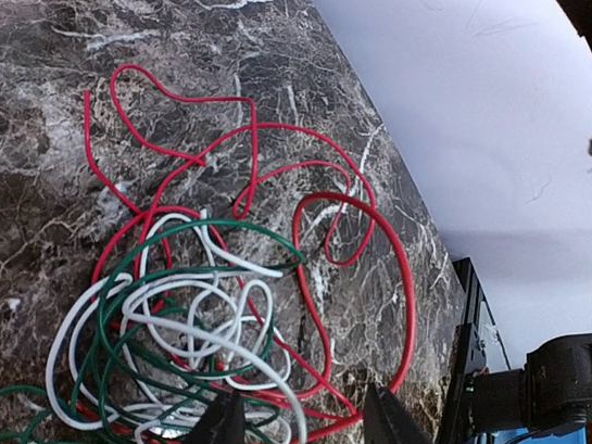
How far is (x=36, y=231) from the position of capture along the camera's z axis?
10.3 cm

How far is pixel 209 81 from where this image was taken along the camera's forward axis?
18.8 cm

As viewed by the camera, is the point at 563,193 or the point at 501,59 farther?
the point at 563,193

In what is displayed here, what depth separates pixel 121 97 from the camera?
0.143 metres

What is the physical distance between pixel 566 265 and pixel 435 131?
276 millimetres

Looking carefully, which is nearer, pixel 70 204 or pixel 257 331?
pixel 70 204

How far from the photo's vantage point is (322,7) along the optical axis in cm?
40.1

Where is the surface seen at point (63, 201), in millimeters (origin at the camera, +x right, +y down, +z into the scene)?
(-82, -7, 113)

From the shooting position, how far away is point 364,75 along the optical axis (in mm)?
425

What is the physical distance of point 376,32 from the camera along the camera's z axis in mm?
395

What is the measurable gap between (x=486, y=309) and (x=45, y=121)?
540mm

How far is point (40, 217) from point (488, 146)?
44.4 cm

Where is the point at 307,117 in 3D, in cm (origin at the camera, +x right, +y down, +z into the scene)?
(0.8, -7.4, 25.7)

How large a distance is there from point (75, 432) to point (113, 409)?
1.6cm

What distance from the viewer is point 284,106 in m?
0.238

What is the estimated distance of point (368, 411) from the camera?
0.081 meters

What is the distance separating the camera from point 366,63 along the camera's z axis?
417mm

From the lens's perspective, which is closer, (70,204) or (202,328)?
(70,204)

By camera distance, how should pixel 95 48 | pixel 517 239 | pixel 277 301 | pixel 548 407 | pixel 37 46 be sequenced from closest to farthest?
pixel 37 46
pixel 95 48
pixel 277 301
pixel 548 407
pixel 517 239

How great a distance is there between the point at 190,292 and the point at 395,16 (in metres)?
0.387

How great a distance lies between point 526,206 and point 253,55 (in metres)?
0.388

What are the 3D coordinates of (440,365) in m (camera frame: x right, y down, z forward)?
(0.135, 0.135, 0.315)

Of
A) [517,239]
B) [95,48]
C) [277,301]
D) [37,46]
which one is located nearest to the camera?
[37,46]
